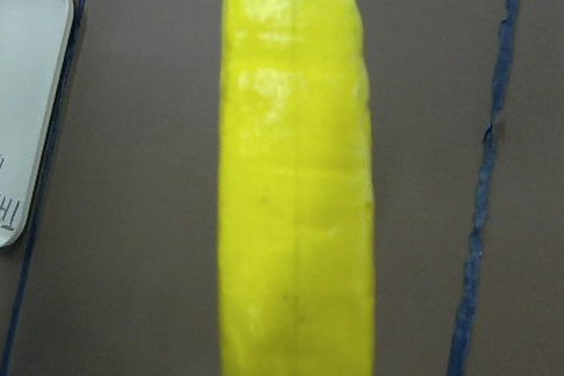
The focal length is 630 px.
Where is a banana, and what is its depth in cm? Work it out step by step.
Pixel: (296, 186)
Edge pixels: (220, 154), (370, 154)
Size in pixels = 370 - 220 = 150 px
Physical size ≈ 3.2 cm
Depth = focal length · physical size / size in pixels = 630 · 3.2 / 150 = 13.4 cm
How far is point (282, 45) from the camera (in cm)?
13.1
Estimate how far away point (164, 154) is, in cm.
51.6
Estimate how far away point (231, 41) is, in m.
0.139
